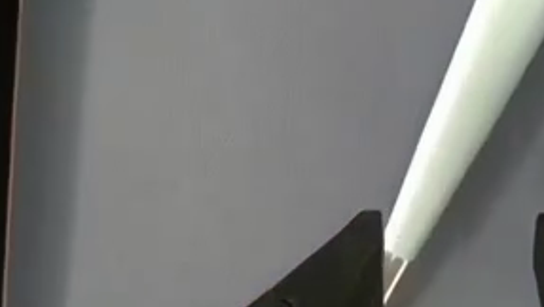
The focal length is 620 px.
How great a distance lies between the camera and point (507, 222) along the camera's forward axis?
0.399 feet

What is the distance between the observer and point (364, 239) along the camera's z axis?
0.091m

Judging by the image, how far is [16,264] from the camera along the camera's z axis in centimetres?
17.7

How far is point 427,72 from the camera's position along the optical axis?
0.121 metres

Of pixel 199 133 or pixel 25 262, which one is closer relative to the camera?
pixel 199 133

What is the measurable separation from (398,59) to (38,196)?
0.098 metres

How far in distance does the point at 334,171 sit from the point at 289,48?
0.028 meters

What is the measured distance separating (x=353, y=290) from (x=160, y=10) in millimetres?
89

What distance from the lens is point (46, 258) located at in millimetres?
172

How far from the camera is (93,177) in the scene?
160 millimetres

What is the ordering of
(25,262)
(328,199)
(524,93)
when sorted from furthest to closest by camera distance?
(25,262) → (328,199) → (524,93)

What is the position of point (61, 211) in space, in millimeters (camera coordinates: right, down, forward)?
(-50, 14, 166)

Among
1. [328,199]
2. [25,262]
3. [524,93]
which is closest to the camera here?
[524,93]

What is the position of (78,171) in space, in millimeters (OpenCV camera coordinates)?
(-45, 4, 161)

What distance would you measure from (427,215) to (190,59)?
6.2 centimetres

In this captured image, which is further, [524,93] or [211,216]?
[211,216]

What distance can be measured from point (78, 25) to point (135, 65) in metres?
0.016

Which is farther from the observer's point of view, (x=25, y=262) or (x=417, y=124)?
(x=25, y=262)

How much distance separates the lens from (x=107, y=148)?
156 mm

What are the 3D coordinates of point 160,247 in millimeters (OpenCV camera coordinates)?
(-26, 22, 158)

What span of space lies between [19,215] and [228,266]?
0.057 m

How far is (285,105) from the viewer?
0.136 metres

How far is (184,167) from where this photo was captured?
14.9 centimetres
